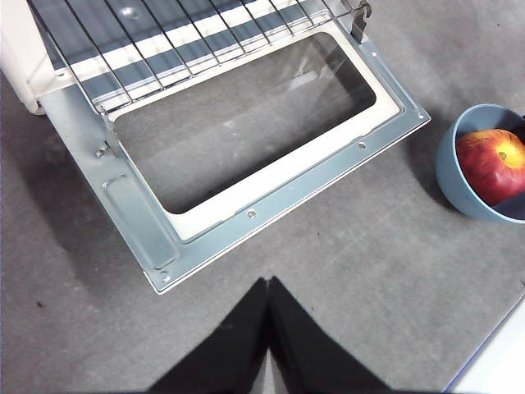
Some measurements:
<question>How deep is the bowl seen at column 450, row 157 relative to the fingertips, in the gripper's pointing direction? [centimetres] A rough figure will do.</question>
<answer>Approx. 23 cm.</answer>
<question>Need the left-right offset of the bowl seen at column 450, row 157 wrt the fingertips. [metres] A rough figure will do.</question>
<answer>0.17 m to the right.</answer>
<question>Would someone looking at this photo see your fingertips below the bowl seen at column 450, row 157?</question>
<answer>Yes.</answer>
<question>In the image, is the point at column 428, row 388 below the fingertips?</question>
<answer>Yes.</answer>
